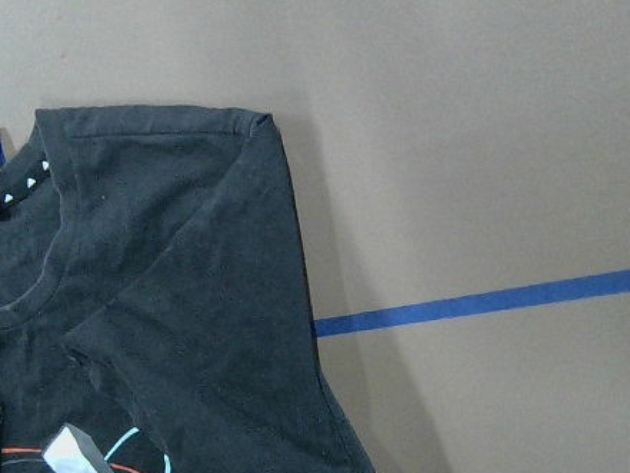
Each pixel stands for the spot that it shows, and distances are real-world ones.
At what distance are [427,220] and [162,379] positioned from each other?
0.606ft

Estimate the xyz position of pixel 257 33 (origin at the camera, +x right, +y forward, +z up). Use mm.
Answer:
(-29, 341, 103)

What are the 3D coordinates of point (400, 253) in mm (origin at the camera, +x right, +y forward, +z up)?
(42, 332, -9)

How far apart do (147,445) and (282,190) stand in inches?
7.71

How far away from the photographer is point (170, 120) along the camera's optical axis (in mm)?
361

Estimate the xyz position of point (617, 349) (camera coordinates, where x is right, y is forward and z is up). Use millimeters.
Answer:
(135, 303, -51)

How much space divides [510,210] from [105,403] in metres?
0.279

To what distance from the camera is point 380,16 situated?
319 mm

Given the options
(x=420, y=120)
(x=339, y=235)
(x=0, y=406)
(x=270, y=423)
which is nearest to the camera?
(x=420, y=120)

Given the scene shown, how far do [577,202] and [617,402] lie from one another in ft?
0.305

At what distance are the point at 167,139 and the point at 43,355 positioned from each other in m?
0.181

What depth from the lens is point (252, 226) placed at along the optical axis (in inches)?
13.72

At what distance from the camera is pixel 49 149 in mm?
389

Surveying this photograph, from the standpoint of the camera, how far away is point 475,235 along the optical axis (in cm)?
31.8

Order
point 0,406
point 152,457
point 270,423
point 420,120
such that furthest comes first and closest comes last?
point 0,406, point 152,457, point 270,423, point 420,120

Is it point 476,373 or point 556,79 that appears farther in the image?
point 476,373

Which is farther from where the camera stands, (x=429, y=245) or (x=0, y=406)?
(x=0, y=406)

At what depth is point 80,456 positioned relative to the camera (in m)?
0.434

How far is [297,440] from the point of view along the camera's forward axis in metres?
0.366

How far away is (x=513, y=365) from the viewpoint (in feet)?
1.052

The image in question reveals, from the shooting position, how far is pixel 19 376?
44.3 centimetres

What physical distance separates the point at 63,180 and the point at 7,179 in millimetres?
49
